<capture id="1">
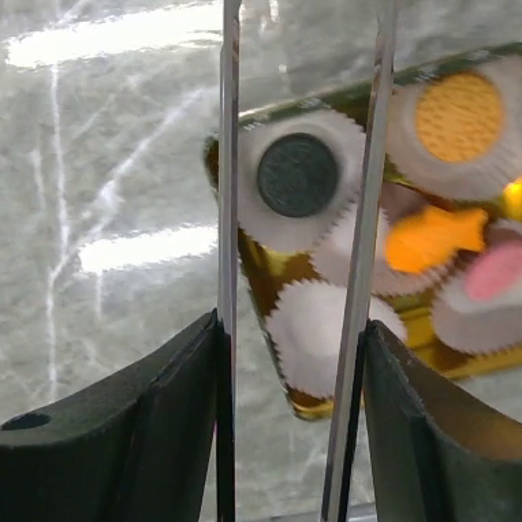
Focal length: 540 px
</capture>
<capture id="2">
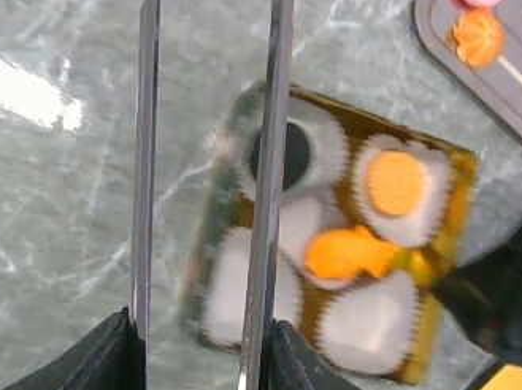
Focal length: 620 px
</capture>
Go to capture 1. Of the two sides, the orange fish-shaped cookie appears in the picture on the right.
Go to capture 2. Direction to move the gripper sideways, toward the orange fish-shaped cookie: right.
